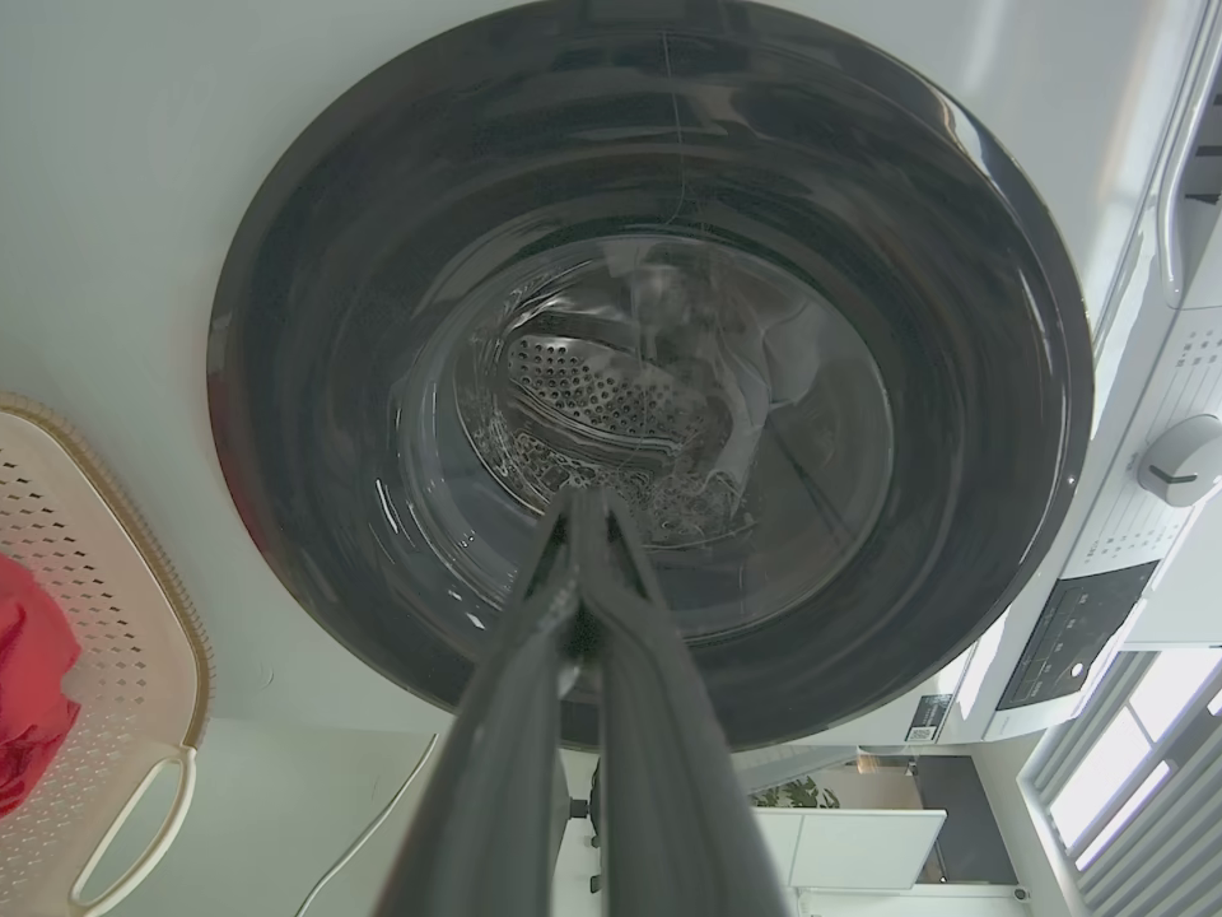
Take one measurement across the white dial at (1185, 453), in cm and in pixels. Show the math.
Real size ≈ 4.6 cm
Opposite edges: (1165, 430), (1215, 488)
Size in the image = √((1215 - 1165)² + (488 - 430)²) = 77 px
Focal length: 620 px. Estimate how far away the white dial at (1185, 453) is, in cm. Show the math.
Depth = focal length · real size / size in the image = 620 · 4.6 / 77 = 37.0 cm
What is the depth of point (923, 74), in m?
0.254
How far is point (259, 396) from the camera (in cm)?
33.7
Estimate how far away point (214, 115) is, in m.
0.290
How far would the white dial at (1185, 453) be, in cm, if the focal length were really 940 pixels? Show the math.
Depth = focal length · real size / size in the image = 940 · 4.6 / 77 = 56.2 cm
